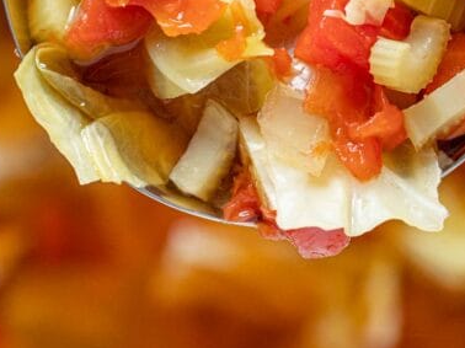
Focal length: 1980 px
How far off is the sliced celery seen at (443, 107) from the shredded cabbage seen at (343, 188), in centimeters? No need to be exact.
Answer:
Roughly 2 centimeters in a straight line.
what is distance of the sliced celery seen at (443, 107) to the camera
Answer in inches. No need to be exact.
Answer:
The camera is 12 inches from the sliced celery seen at (443, 107).
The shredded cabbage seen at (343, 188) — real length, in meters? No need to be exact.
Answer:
Somewhere around 0.03 meters.
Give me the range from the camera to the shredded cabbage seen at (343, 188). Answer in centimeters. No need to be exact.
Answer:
About 32 centimeters from the camera.
